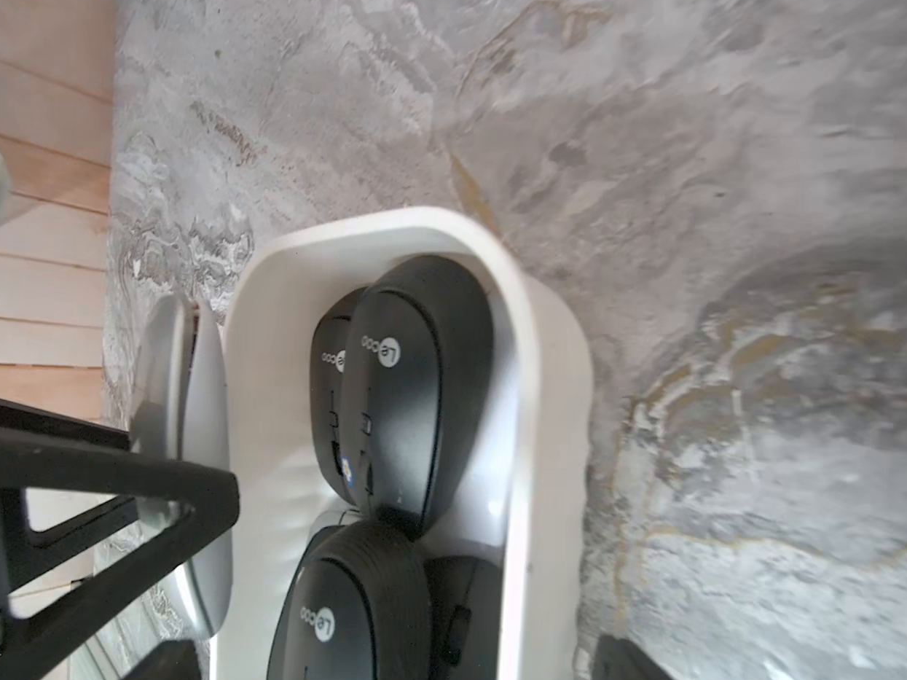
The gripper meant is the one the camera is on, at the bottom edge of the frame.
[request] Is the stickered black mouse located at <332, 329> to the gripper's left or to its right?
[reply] left
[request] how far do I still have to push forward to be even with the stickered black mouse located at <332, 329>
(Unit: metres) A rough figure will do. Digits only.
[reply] 0.15
